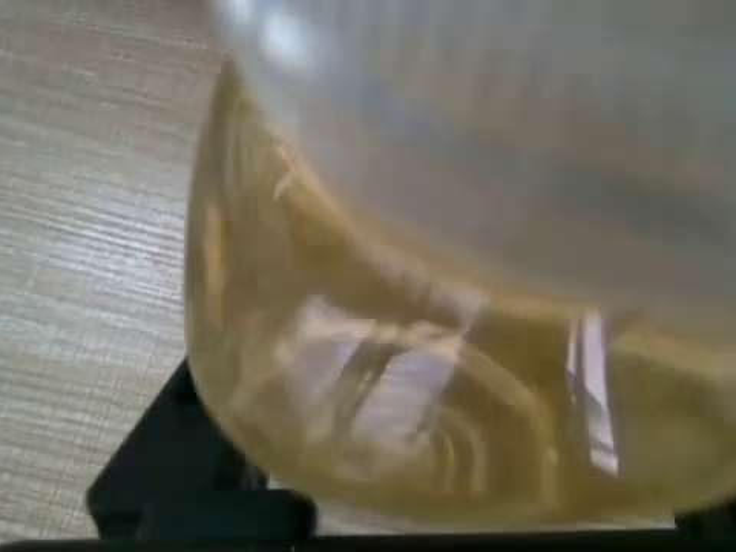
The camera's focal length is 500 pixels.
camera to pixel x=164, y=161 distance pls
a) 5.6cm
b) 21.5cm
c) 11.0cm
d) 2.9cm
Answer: b) 21.5cm
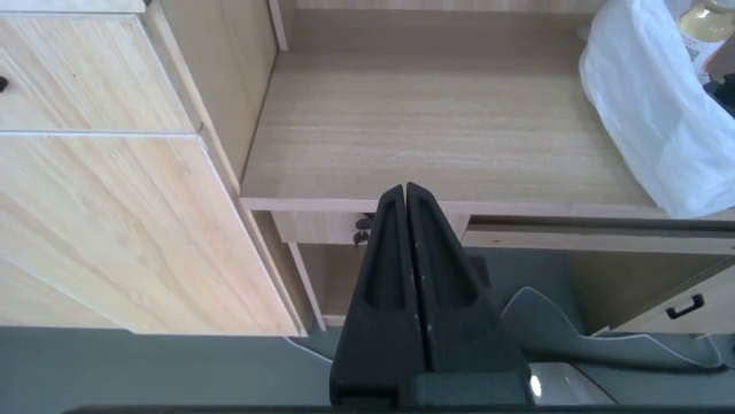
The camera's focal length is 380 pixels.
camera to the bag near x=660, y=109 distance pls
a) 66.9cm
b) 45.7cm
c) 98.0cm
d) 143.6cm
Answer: b) 45.7cm
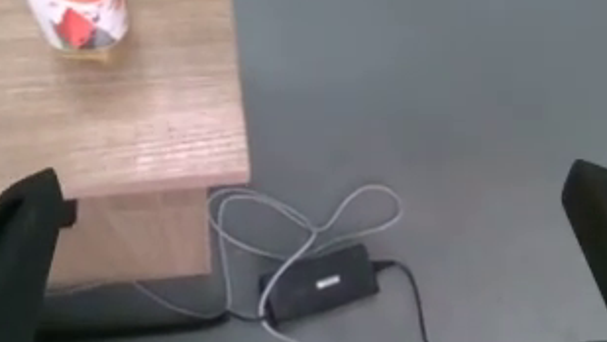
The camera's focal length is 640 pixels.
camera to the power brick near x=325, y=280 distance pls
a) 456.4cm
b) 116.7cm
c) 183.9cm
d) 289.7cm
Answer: b) 116.7cm
